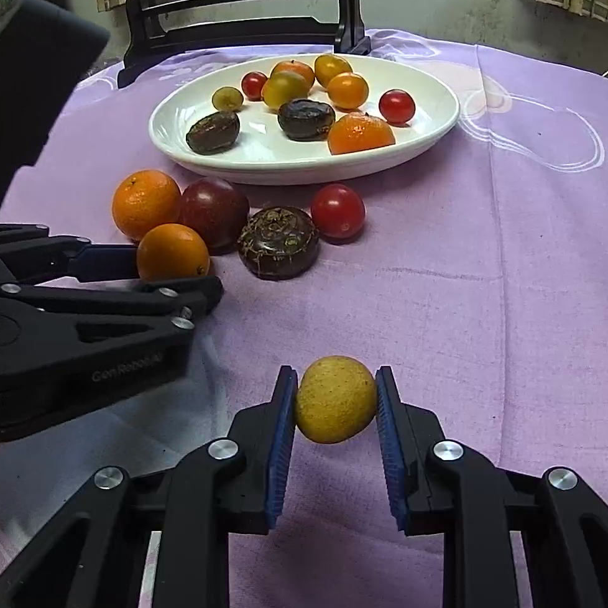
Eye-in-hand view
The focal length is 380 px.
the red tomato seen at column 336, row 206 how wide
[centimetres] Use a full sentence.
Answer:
To grasp the red tomato seen at column 336, row 206, the gripper must open about 2.9 centimetres.
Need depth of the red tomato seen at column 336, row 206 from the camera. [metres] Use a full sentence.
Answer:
The red tomato seen at column 336, row 206 is at a depth of 0.200 metres.
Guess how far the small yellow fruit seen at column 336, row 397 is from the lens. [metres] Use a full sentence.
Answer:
The small yellow fruit seen at column 336, row 397 sits 0.103 metres from the camera.
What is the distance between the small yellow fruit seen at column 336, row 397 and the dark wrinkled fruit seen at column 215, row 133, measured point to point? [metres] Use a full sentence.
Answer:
The dark wrinkled fruit seen at column 215, row 133 lies at a distance from the small yellow fruit seen at column 336, row 397 of about 0.228 metres.
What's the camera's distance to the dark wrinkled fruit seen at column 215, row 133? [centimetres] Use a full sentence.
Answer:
In this image, the depth of the dark wrinkled fruit seen at column 215, row 133 is roughly 25.9 centimetres.
